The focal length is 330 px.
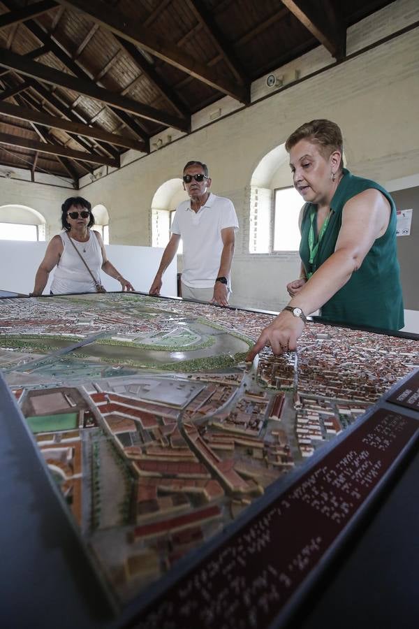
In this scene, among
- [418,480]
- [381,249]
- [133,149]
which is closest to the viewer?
[418,480]

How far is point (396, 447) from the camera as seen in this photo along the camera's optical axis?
1.62 ft

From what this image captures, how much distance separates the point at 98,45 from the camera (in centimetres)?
675

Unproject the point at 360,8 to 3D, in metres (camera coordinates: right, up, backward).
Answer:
(1.86, 3.78, -4.13)

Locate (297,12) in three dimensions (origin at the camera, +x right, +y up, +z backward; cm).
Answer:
(100, 342, -379)

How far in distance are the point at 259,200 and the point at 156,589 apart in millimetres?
6376

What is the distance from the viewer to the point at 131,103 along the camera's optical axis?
22.1ft

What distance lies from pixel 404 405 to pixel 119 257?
491 centimetres

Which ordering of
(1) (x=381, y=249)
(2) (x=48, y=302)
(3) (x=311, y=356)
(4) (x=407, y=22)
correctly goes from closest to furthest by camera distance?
1. (3) (x=311, y=356)
2. (1) (x=381, y=249)
3. (2) (x=48, y=302)
4. (4) (x=407, y=22)

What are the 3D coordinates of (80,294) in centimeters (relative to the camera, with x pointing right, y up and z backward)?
(-98, 15, -254)

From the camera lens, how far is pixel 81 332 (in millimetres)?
1291

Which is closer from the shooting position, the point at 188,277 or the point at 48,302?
the point at 48,302

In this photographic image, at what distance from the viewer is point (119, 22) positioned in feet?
14.7

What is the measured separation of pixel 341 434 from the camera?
1.74 ft

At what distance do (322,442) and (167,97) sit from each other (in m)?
7.89

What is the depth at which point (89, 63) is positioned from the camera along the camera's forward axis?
732 centimetres

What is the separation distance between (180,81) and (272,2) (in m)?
2.60

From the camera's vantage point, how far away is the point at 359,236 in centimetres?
111

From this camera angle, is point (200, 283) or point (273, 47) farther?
point (273, 47)

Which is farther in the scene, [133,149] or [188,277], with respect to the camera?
[133,149]

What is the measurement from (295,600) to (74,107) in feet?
37.1

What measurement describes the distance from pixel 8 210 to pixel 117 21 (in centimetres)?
978

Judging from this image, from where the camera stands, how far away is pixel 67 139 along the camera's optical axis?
35.4 ft
